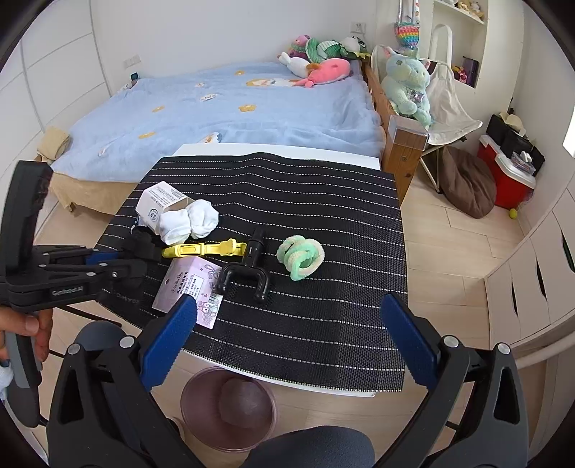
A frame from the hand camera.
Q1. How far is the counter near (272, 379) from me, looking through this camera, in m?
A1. About 0.16 m.

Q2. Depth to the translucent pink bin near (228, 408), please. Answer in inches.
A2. 18 in from the camera.

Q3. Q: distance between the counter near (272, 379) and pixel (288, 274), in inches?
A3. ~4 in

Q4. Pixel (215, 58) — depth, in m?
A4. Looks like 1.16 m.

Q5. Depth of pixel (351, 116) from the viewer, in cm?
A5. I'd estimate 52 cm.

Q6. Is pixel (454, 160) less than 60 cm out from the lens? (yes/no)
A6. no

